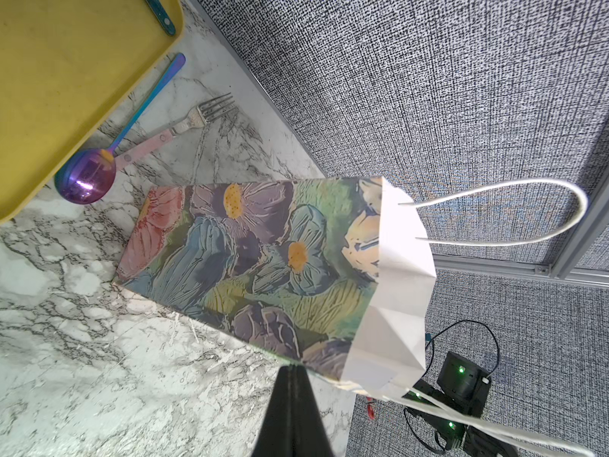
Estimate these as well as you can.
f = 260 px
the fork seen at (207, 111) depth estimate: 13.8 inches
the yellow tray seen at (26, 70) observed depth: 8.3 inches
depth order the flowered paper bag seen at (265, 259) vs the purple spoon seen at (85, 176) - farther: the purple spoon
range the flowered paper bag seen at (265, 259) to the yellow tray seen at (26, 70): 10.0 inches
